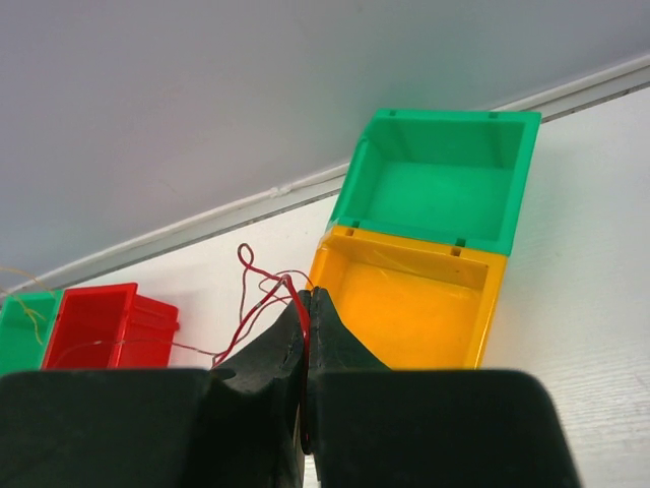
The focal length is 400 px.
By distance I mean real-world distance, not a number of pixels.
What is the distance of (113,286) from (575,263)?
0.459 metres

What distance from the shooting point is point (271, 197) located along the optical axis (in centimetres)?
51.3

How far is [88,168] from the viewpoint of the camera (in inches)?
17.49

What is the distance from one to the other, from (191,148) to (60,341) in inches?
10.54

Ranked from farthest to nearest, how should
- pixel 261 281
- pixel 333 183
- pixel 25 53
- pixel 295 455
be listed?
pixel 333 183 → pixel 261 281 → pixel 25 53 → pixel 295 455

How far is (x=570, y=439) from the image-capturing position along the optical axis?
0.945 ft

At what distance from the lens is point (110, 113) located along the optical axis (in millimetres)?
379

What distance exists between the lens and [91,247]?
1.973 feet

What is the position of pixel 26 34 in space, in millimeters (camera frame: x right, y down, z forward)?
(-229, -162, 303)

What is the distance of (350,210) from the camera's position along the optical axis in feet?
1.318

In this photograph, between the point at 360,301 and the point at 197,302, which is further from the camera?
the point at 197,302

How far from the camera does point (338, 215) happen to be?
39.4 centimetres

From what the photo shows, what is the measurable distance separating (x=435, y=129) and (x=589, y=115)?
151 millimetres

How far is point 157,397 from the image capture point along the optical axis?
33mm

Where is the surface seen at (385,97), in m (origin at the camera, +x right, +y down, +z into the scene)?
(0.058, -0.148, 0.395)

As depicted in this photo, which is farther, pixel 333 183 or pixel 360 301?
pixel 333 183

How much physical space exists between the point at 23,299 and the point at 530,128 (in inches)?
23.56

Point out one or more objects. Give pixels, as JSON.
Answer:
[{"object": "red strand", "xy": [274, 277]}]
